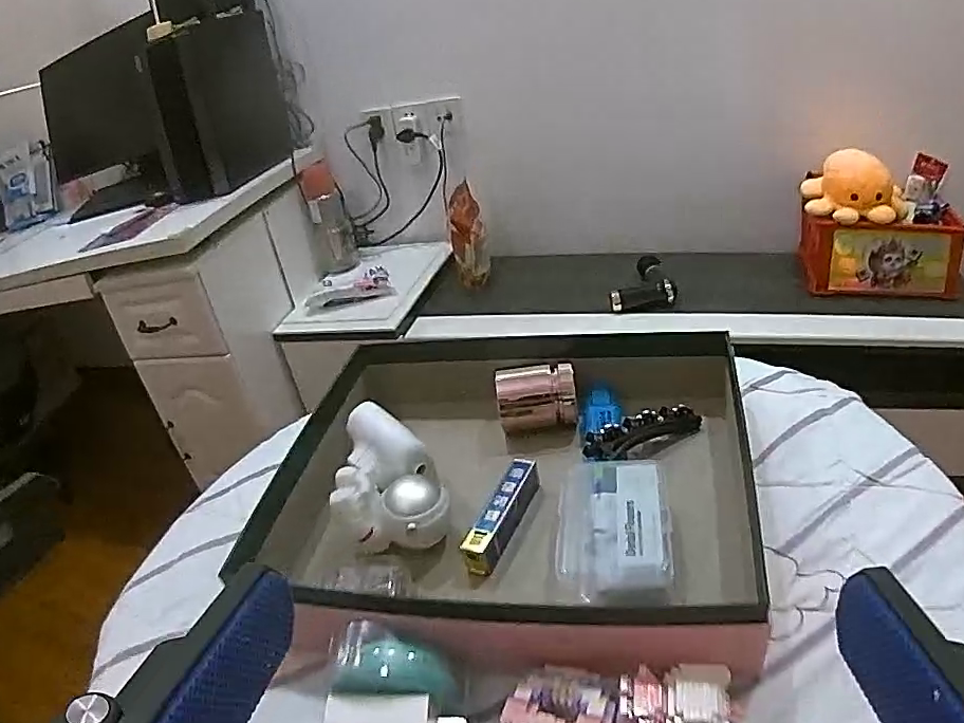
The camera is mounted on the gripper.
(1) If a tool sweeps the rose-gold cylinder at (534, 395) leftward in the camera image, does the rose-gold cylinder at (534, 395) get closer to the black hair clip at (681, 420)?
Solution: no
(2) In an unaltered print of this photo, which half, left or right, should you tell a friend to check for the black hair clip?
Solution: right
